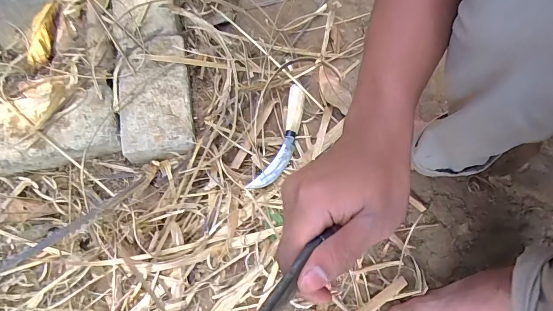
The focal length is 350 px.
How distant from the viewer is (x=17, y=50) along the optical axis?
62.2 cm

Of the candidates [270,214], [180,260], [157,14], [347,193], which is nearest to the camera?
[347,193]

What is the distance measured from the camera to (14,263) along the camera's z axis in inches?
21.32

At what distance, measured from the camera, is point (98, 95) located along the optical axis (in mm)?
545

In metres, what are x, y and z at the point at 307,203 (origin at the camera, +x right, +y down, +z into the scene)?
(0.019, 0.029, 0.212)

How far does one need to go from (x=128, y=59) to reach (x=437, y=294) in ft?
1.958

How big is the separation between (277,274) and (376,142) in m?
0.335

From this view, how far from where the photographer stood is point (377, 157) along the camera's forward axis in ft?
0.751

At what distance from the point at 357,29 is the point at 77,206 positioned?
58.4cm

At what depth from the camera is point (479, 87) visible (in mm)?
289

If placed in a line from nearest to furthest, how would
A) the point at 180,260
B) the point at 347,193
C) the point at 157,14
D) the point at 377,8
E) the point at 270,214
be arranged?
the point at 347,193 → the point at 377,8 → the point at 180,260 → the point at 270,214 → the point at 157,14

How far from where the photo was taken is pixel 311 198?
21.2 cm

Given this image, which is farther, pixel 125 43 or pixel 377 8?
pixel 125 43

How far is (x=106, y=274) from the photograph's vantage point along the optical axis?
0.516 m

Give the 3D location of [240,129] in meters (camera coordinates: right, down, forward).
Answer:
(-0.060, -0.043, 0.578)

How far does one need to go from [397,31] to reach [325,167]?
0.152 m

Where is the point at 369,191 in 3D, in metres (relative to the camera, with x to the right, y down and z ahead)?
(0.057, 0.022, 0.215)

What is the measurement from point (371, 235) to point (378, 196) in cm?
2.5

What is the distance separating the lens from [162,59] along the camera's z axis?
572 millimetres

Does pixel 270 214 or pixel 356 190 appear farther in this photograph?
pixel 270 214

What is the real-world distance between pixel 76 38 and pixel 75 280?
0.423m

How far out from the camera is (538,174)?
0.469 meters

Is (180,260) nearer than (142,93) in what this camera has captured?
Yes
